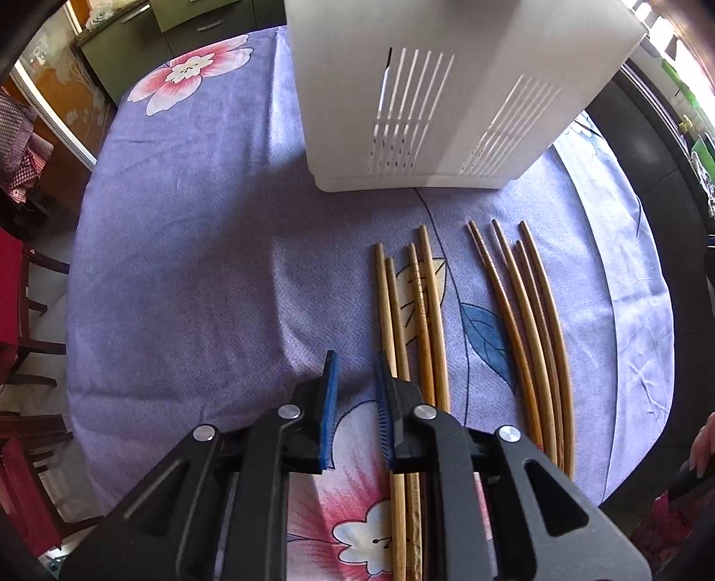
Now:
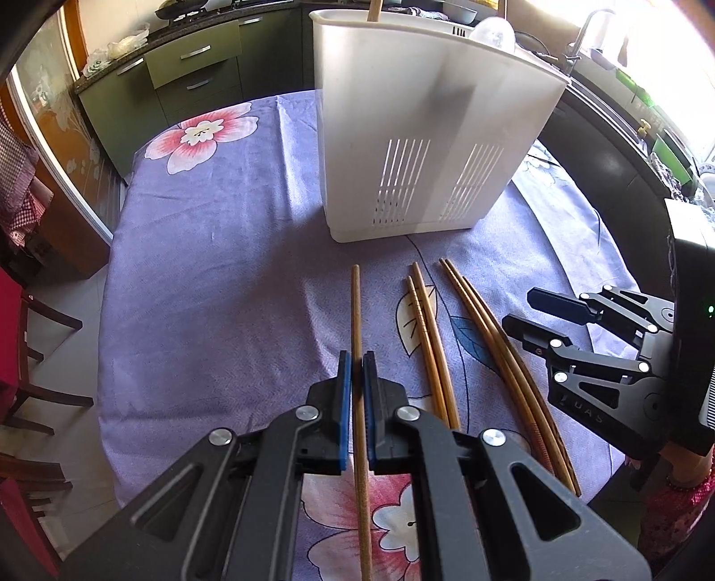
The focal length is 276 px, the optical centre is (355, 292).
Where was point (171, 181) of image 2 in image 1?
[148, 123]
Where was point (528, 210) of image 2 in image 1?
[568, 179]
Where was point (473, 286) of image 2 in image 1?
[495, 265]
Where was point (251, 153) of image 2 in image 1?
[237, 85]
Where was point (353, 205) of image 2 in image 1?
[339, 144]
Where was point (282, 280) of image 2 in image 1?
[248, 239]
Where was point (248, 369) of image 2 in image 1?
[201, 350]
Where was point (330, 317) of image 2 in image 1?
[301, 291]
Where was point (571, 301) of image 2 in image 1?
moved
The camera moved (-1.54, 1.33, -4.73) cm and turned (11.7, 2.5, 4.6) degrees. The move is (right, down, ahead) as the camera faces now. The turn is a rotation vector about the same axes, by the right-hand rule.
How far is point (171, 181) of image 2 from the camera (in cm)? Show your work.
Match in image 1: (148, 123)
Lens distortion: too large to triangulate
Estimated depth: about 23.2 cm
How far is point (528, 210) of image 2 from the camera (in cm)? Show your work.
Match in image 1: (568, 179)
Lens distortion: too large to triangulate
Estimated depth: about 24.8 cm
